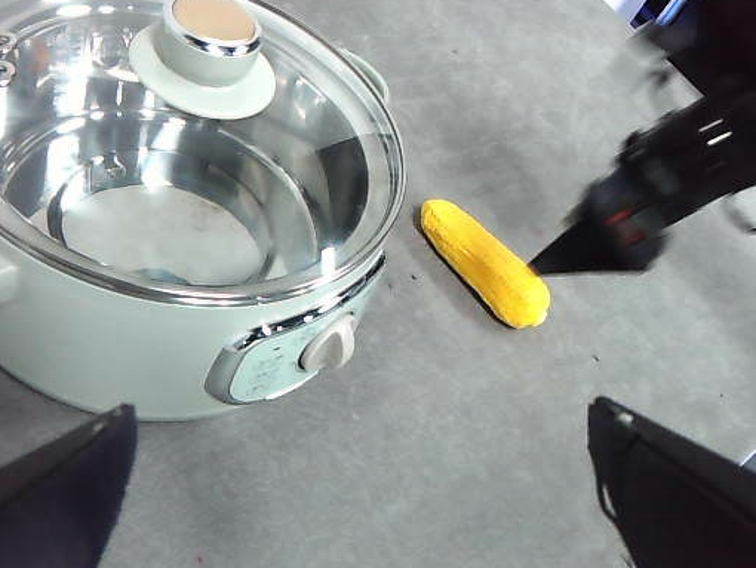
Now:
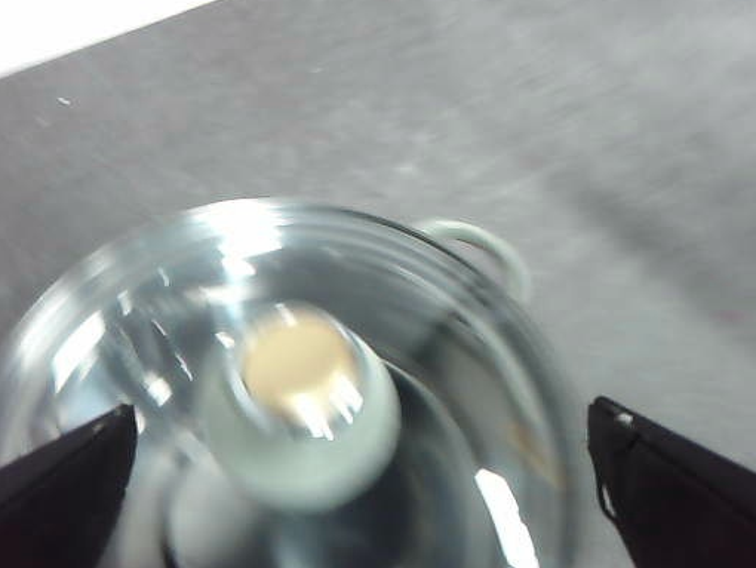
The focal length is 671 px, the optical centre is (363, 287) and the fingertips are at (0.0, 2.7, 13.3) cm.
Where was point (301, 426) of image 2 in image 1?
[203, 41]
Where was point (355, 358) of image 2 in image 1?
[254, 35]
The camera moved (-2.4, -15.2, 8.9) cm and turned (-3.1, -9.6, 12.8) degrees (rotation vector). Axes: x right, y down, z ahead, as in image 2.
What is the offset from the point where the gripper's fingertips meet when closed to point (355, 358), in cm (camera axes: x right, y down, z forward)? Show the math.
Match in image 1: (254, 35)
Lens distortion: small
With the camera's turn undone = (254, 35) rotated by (3.1, 9.6, -12.8) degrees = (308, 17)
Disparity in y = 17 − 358 = -341 px
Pixels from centre = 17 − 287 = -270 px
Depth = (focal length × move down − pixels from centre × move ahead) / disparity = (671 × (-15.2) − (-270) × 8.9) / (-341) = (-10199.2 − (-2403)) / (-341) = -7796.2 / (-341) = 22.9 cm
Right of the camera = (x − centre x) × depth / focal length = (355 − 363) × 22.9 / 671 = -0.3 cm
Down from the camera = (y − centre y) × depth / focal length = (358 − 287) × 22.9 / 671 = 2.4 cm
Offset = (right, down, depth) − fingertips = (-0.3, 2.4, 22.9) − (0.0, 2.7, 13.3) = (-0.3, -0.3, 9.6) cm
Is that point where the fingertips would close? no
